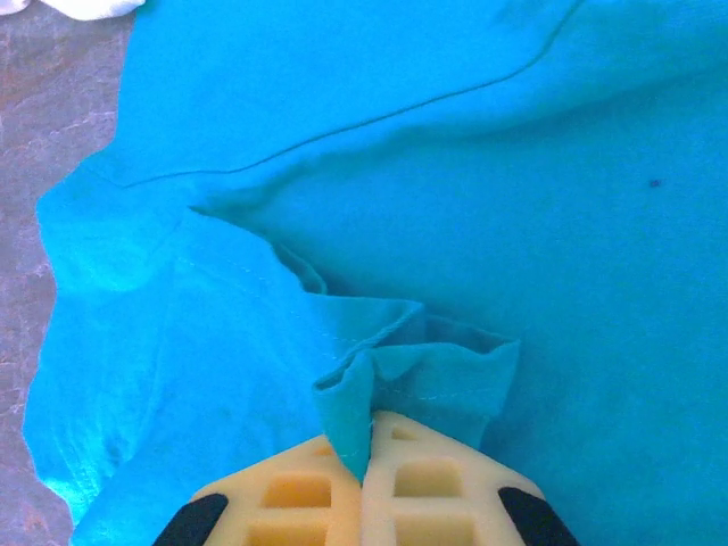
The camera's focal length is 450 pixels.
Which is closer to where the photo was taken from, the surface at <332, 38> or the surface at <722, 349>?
the surface at <722, 349>
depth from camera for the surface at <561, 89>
4.2 in
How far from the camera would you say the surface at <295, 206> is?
5.6 in
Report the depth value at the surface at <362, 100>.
5.1 in
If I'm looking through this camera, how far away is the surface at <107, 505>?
6.5 in
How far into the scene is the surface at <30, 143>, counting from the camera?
8.2 in
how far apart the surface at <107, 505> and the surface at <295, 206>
5.2 in
